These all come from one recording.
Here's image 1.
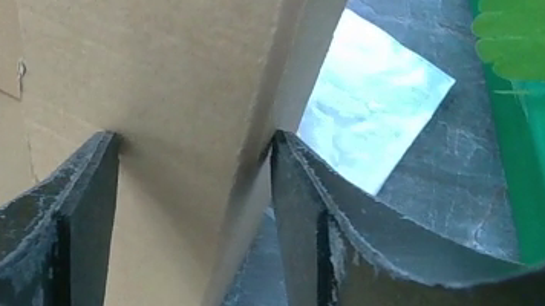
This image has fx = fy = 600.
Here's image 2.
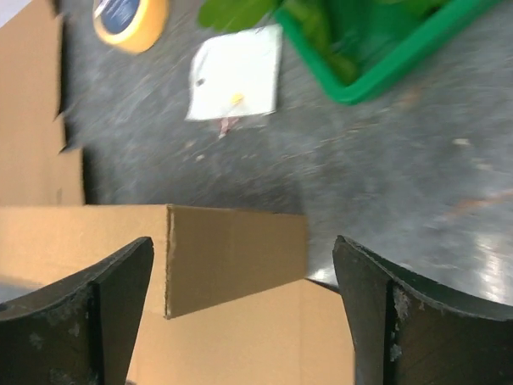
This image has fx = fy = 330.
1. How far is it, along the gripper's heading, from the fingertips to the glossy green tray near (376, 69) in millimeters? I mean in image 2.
137mm.
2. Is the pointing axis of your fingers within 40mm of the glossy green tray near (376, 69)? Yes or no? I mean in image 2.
No.
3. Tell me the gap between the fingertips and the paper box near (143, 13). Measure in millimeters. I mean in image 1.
44mm.
